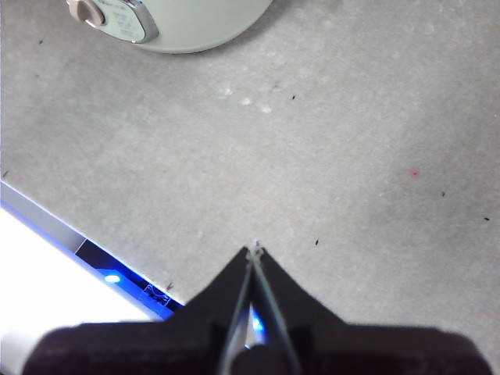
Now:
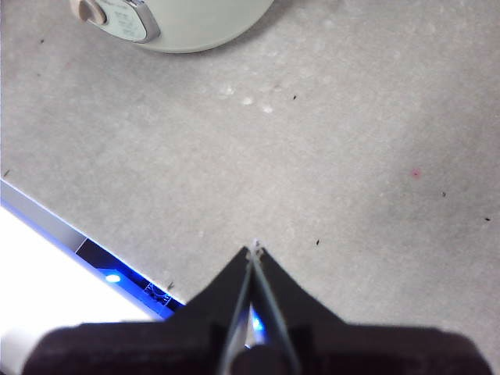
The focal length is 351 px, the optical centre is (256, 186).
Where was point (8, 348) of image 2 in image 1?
[8, 348]
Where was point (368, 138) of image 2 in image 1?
[367, 138]
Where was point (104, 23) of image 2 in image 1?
[102, 24]
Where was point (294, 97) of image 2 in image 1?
[293, 97]
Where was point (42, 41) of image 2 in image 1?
[41, 41]
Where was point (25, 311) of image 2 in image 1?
[24, 312]
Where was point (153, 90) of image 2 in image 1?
[152, 90]
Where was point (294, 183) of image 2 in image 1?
[294, 183]
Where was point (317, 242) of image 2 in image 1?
[316, 242]
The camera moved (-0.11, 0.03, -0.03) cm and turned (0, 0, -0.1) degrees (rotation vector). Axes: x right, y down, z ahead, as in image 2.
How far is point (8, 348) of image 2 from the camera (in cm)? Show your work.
In image 1: (8, 348)
Lens distortion: small
Without the rotation = (8, 348) rotated by (0, 0, 0.1) degrees = (8, 348)
Parallax in x = 8 - 8 = 0 px, too small to triangulate
Depth ≈ 36.2 cm
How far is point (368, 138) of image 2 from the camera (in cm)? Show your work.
In image 1: (367, 138)
Lens distortion: small
Without the rotation = (367, 138) rotated by (0, 0, 0.1) degrees = (367, 138)
Parallax in x = 367 - 368 = -1 px, too small to triangulate
Depth ≈ 40.0 cm
